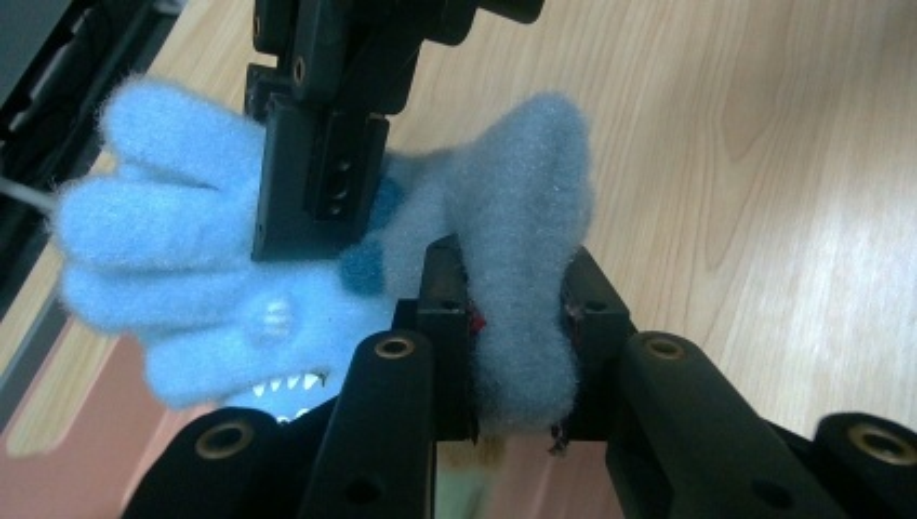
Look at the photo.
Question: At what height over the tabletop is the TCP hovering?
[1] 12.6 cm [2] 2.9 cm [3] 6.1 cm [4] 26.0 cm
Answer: [1]

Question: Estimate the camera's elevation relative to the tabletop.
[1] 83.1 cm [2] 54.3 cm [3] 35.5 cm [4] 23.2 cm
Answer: [4]

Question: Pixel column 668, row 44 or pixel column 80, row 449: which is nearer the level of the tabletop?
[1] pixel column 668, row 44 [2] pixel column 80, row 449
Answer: [1]

